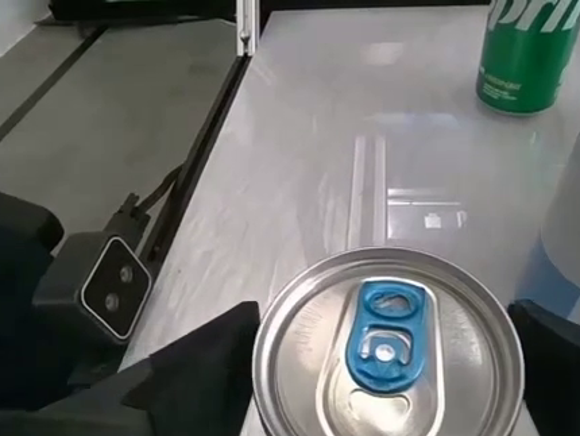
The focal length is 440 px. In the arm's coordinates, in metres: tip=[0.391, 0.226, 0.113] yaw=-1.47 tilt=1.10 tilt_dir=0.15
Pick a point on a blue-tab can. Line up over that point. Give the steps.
Blue-tab can: at (387, 363)
Spot straight below the gripper: (387, 317)
Error right in the picture ≈ -0.001 m
Error up in the picture ≈ -0.022 m
Picture right, in the arm's axes = (cos(yaw), sin(yaw)) = (cos(-1.47), sin(-1.47)) = (0.101, -0.995)
Picture up, in the arm's axes = (-sin(yaw), cos(yaw)) = (0.995, 0.101)
Move = error right × picture right + error up × picture up = -0.001 × (0.101, -0.995) + (-0.022) × (0.995, 0.101) = (-0.022, -0.001) m
Target = tip + move = (0.391, 0.226) + (-0.022, -0.001) = (0.369, 0.225) m
Distance to move = √((-0.022)² + (-0.001)²) = 0.022 m
Lined up before the move (within 0.02 m)? 0.022 ≥ 0.02, so no
